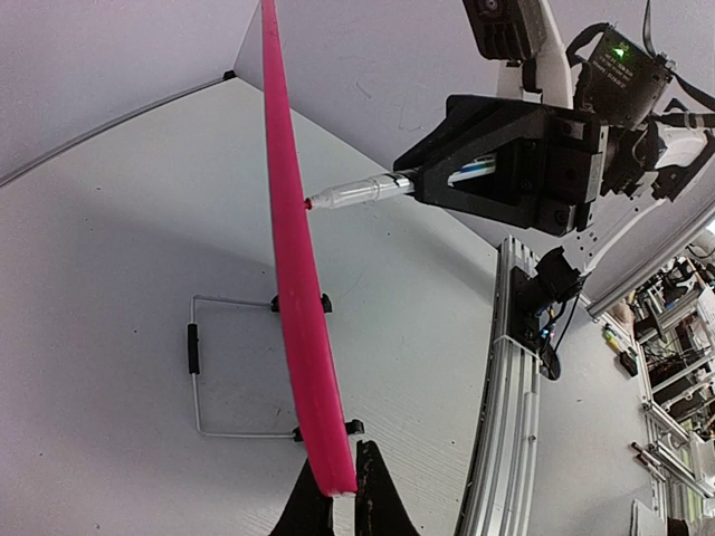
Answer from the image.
<question>depth from camera for the surface at [229, 68]</question>
<answer>79 centimetres.</answer>
<question>Find the depth of the surface at [97, 479].</question>
<answer>24 centimetres.</answer>
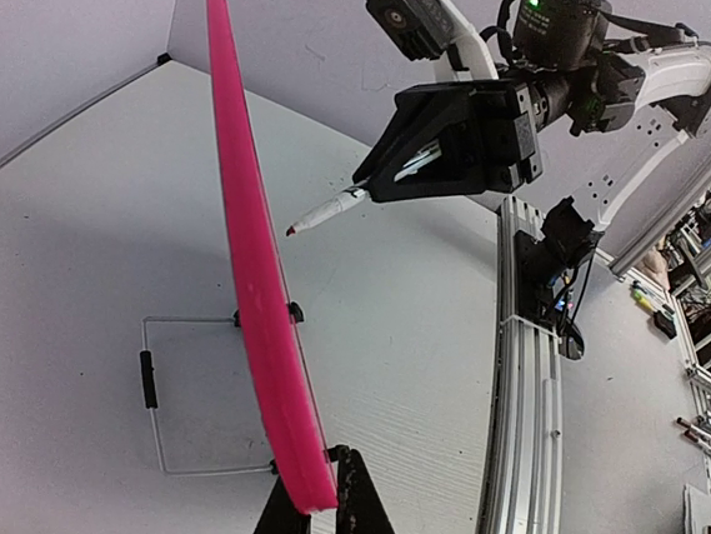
<question>depth from camera for the surface at [214, 310]</question>
<answer>43 centimetres.</answer>
<question>Find the depth of the surface at [114, 4].</question>
<answer>51 centimetres.</answer>
